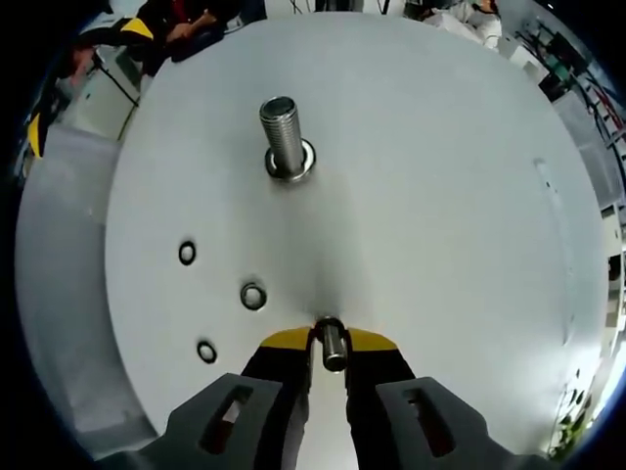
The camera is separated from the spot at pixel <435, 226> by 5.4 inches.
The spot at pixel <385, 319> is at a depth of 5.0 inches.
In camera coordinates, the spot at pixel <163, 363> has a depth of 4.6 inches.
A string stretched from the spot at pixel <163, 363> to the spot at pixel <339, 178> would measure 8.5 inches.
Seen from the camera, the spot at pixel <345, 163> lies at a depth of 5.8 inches.
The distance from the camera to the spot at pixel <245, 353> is 4.8 inches.
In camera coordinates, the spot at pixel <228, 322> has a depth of 5.0 inches.
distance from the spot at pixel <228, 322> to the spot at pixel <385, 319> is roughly 4.2 inches
